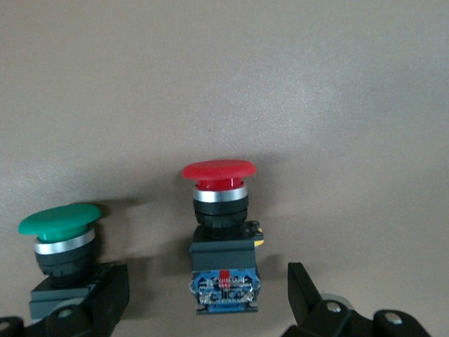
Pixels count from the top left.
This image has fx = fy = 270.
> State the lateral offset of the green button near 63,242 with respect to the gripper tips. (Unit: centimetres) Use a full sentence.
The horizontal offset in the image from the tool tip to the green button near 63,242 is 7.5cm to the left.
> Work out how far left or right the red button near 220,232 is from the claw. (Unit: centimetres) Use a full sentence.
Laterally, the red button near 220,232 lies away from the gripper tips by 0.8cm to the right.
